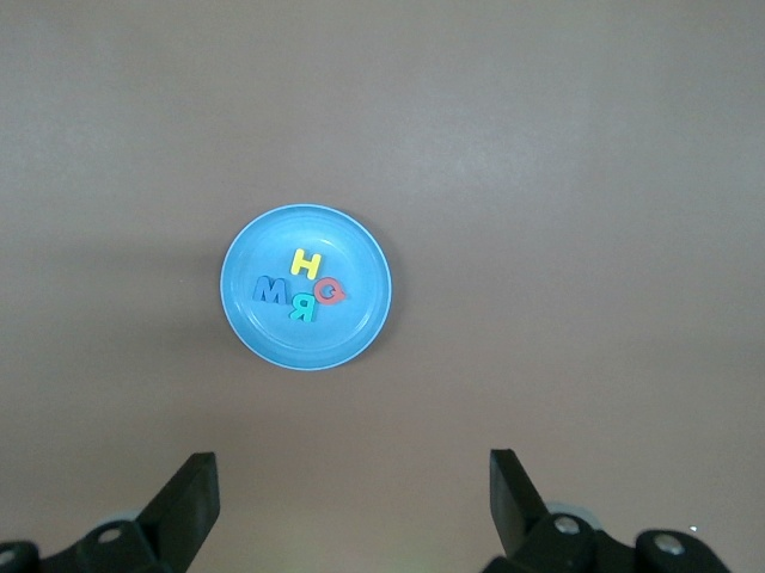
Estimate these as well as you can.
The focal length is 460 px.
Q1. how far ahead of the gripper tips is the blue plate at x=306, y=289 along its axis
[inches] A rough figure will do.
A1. About 16 inches.

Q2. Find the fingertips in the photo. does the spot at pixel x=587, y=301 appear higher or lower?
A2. The spot at pixel x=587, y=301 is higher in the photo.

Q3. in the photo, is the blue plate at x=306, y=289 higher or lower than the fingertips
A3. The blue plate at x=306, y=289 is higher in the photo.

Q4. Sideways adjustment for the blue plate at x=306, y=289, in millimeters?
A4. Should be 79 millimeters to the left.

